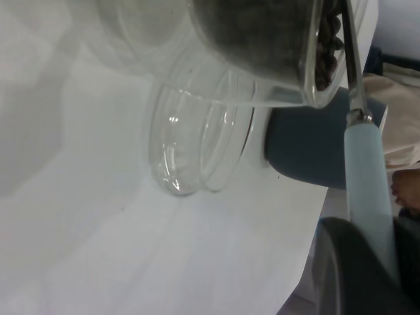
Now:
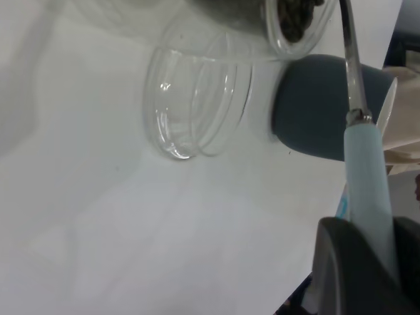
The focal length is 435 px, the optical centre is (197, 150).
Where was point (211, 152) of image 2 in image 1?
[211, 185]
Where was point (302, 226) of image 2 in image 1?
[291, 251]
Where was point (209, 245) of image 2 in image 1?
[206, 279]
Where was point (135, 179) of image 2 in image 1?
[138, 219]
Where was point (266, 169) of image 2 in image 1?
[260, 197]
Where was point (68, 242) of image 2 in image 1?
[70, 291]
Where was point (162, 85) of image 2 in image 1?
[170, 118]
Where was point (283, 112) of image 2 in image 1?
[280, 141]
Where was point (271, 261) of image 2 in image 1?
[262, 289]
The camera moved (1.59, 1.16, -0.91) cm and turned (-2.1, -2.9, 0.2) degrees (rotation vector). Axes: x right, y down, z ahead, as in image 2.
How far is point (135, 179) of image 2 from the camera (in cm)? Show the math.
Match in image 1: (138, 219)
Lens distortion: small
With the camera's turn undone = (138, 219) rotated by (2.1, 2.9, -0.2) degrees = (161, 203)
Disparity in x = 161 - 135 = 26 px
Pixels from centre = 161 - 197 = -36 px
Depth = (focal length * move right - pixels from centre * move ahead) / disparity = (435 * 1.59 - (-36) * (-0.91)) / 26 = (691.65 - 32.76) / 26 = 658.89 / 26 = 25.3 cm
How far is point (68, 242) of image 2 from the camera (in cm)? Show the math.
Match in image 1: (70, 291)
Lens distortion: small
With the camera's turn undone = (70, 291) rotated by (2.1, 2.9, -0.2) degrees = (95, 272)
Disparity in y = 272 - 242 = 30 px
Pixels from centre = 272 - 150 = 122 px
Depth = (focal length * move down - pixels from centre * move ahead) / disparity = (435 * 1.16 - 122 * (-0.91)) / 30 = (504.6 - (-111.02)) / 30 = 615.62 / 30 = 20.5 cm
